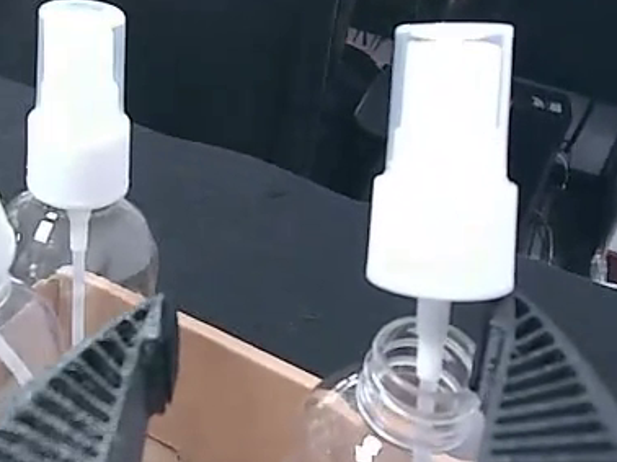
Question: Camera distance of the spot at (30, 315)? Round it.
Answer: 5 inches, roughly.

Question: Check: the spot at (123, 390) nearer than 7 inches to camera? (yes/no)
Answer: Yes.

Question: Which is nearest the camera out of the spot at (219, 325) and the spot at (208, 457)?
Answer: The spot at (208, 457) is closest.

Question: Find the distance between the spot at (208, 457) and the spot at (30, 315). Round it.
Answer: They're about 4 inches apart.

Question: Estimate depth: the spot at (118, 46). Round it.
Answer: Maybe 6 inches.

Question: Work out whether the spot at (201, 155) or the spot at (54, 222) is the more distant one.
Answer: The spot at (201, 155) is more distant.

